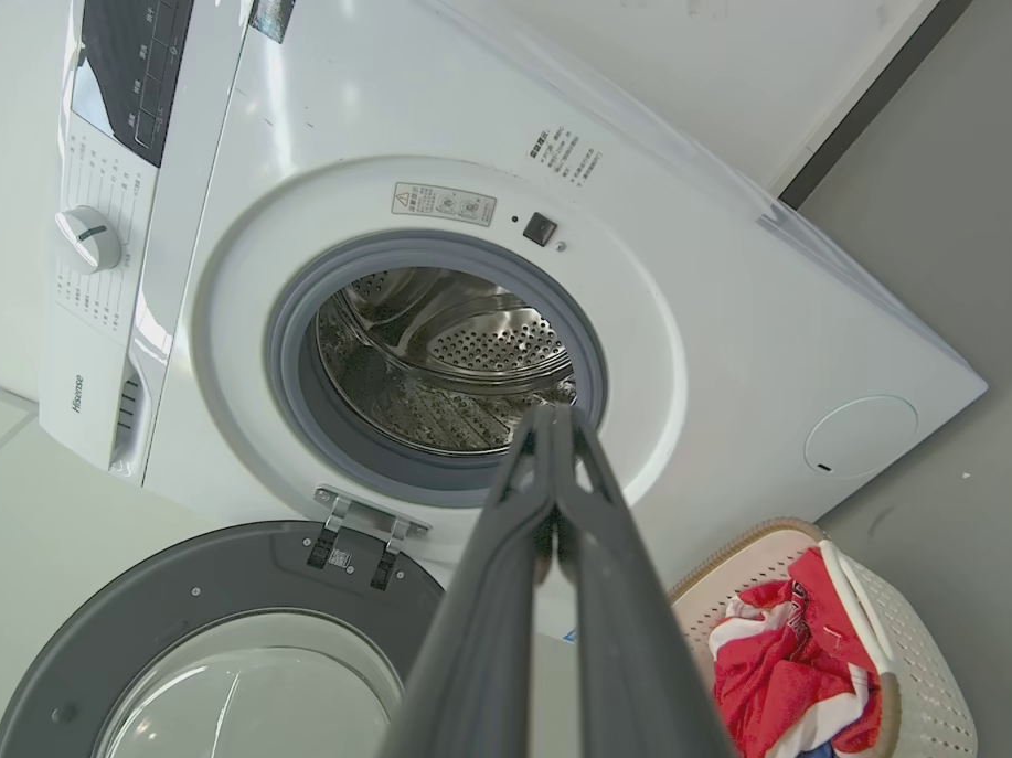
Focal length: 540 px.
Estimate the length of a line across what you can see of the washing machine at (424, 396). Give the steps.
Actual size ≈ 97.3 cm
Edges: (41, 396), (978, 396)
Size in the image = 978 - 41 = 937 px
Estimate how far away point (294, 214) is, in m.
0.447
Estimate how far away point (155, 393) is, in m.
0.545
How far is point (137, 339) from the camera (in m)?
0.516
